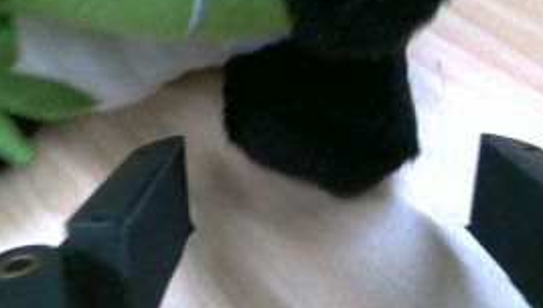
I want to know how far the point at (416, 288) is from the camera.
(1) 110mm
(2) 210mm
1

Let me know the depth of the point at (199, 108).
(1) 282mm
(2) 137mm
2

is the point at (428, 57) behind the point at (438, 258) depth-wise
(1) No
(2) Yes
2

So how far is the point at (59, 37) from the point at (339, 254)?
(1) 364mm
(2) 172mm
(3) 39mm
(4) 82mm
4

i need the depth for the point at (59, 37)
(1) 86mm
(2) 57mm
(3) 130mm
1

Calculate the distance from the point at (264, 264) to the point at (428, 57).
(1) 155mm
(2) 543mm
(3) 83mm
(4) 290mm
3

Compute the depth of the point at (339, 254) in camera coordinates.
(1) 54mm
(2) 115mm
2

